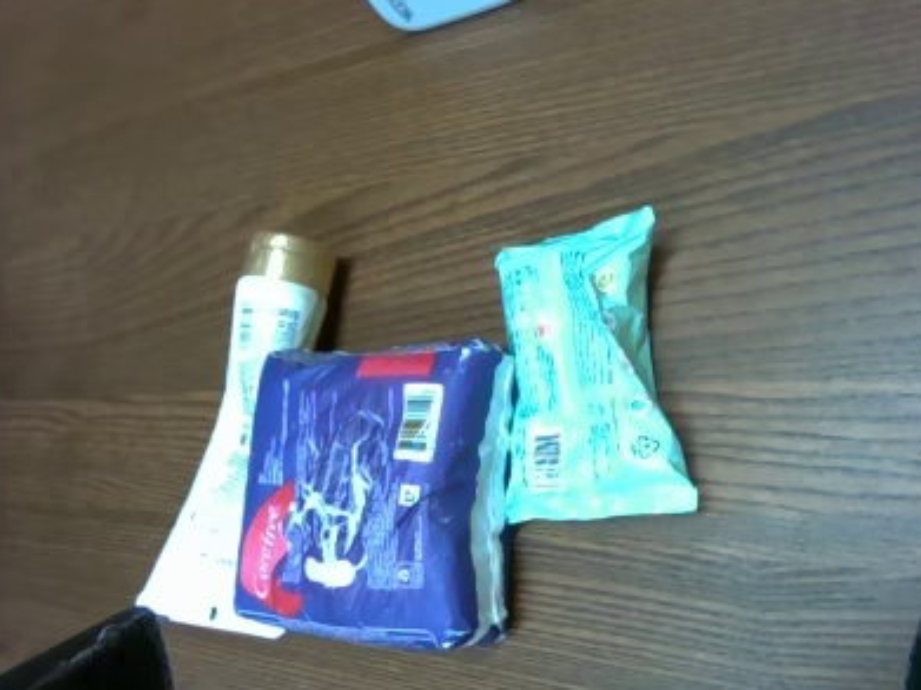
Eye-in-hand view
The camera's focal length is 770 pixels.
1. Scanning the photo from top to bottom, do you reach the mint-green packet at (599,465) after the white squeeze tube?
yes
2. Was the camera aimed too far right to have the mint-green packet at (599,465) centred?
no
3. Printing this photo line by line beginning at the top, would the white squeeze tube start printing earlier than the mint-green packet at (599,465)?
yes
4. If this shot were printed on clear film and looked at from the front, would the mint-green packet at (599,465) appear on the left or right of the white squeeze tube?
right
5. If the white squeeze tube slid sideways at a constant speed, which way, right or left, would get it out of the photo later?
right
